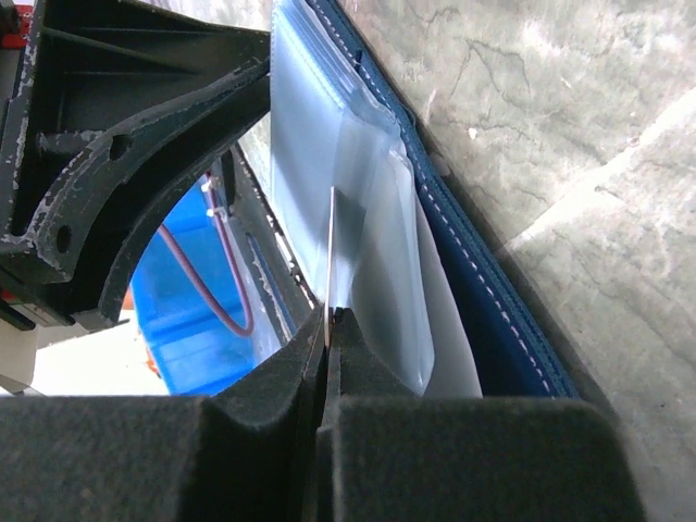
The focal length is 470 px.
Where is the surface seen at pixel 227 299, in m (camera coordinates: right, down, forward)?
(-0.134, 0.043, 0.527)

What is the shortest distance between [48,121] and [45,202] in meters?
0.035

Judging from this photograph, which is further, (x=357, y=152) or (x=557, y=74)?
(x=357, y=152)

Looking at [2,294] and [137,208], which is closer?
[2,294]

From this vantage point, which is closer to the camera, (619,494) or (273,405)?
(619,494)

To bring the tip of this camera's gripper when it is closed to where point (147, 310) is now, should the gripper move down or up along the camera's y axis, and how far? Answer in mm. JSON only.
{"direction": "down", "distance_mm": 36}

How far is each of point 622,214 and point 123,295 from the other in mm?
162

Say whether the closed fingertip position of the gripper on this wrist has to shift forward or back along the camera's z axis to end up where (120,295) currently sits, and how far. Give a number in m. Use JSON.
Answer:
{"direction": "forward", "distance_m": 0.021}

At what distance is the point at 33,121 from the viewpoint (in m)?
0.132

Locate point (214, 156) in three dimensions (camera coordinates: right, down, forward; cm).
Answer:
(-5.4, -4.2, 19.0)

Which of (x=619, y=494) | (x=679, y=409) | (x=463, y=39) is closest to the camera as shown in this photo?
(x=619, y=494)

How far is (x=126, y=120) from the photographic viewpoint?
0.143 meters

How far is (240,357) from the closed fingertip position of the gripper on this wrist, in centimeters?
47.1

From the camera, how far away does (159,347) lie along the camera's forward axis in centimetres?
52.5

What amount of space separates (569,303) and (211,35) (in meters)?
0.157

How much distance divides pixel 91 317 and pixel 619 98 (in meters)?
0.162

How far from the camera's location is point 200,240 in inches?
22.76

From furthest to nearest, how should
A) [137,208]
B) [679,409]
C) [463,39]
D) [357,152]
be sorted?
1. [137,208]
2. [357,152]
3. [463,39]
4. [679,409]

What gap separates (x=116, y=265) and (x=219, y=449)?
5.80 inches

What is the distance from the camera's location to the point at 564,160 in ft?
0.249

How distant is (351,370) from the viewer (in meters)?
0.092

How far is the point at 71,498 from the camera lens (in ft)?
0.095

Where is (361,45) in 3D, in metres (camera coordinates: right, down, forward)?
(0.004, -0.057, 0.125)

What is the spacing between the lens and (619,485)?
29 mm

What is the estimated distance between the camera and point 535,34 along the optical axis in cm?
7.4

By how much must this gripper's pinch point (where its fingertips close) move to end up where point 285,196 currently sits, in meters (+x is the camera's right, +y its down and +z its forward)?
(-0.019, -0.043, 0.031)

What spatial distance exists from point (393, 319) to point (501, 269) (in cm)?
3.8
